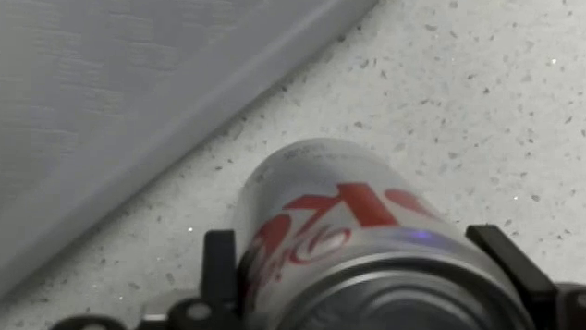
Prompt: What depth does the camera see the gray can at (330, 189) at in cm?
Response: 16.5 cm.

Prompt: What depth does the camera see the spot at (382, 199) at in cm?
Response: 15.7 cm.

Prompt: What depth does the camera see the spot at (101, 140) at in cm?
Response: 22.6 cm.

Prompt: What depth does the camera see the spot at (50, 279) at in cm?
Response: 24.1 cm.

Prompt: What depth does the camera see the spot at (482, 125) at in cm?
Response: 25.1 cm.

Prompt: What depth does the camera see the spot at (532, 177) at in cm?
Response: 26.0 cm.

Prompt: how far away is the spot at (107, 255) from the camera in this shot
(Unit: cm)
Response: 24.2 cm.

